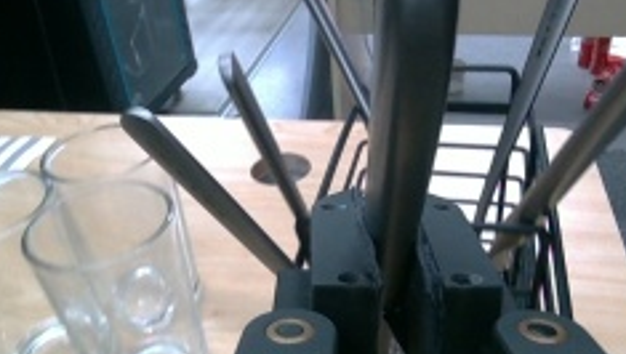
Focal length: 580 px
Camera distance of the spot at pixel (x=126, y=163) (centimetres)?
32.2cm
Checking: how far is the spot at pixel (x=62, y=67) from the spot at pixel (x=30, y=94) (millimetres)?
119mm
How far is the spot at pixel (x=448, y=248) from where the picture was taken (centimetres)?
8.5cm
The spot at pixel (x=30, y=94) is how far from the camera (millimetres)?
1529mm
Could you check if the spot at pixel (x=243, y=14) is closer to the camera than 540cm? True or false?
True
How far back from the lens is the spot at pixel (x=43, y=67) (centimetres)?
147.5cm
